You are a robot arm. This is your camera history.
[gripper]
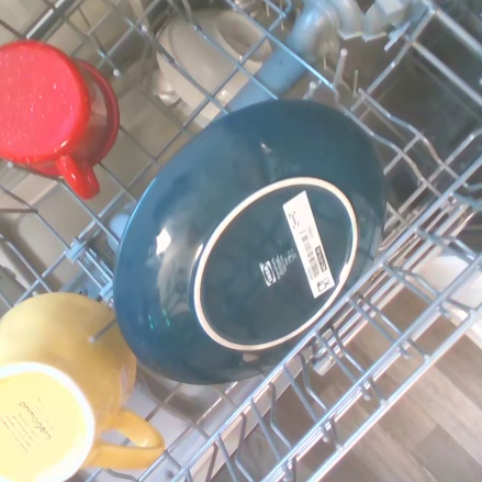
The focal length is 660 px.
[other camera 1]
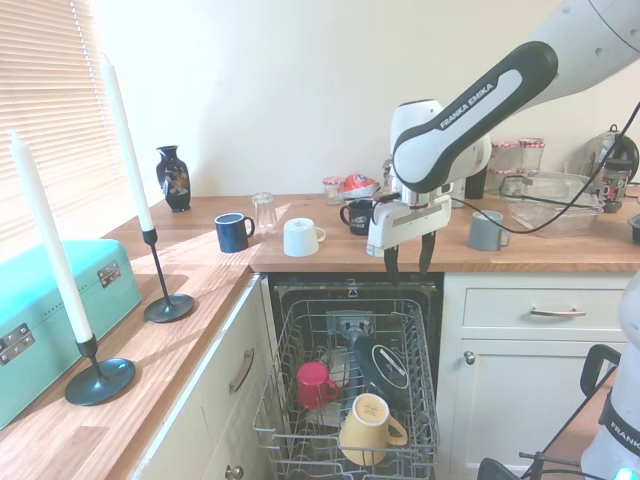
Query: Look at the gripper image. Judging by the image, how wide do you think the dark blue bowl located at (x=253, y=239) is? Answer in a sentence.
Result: I'd put it at 19.9 centimeters.
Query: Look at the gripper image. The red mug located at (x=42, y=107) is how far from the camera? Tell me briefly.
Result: Maybe 42.2 centimeters.
